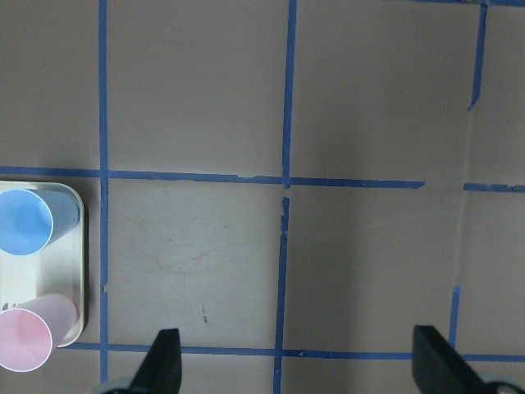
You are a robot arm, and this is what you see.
Lateral shift needed to align the end effector with the deeper blue cup seen at (24, 221)? Roughly is fine. Left: 12 in
If I'm looking through this camera, how far away is the deeper blue cup seen at (24, 221)? Roughly is fine. 19 in
